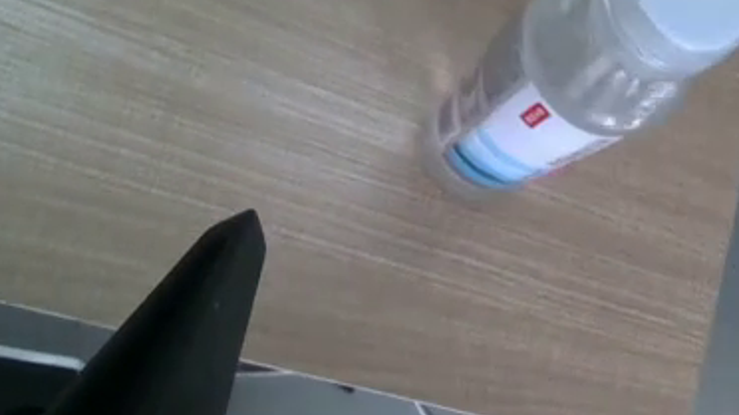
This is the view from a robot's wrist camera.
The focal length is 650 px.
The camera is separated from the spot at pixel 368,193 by 34.1 centimeters.
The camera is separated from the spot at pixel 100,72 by 32.6 centimeters.
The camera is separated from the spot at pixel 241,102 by 33.5 centimeters.
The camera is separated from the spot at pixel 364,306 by 33.5 centimeters.
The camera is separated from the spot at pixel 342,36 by 34.8 centimeters.
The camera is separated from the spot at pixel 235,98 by 33.5 centimeters.
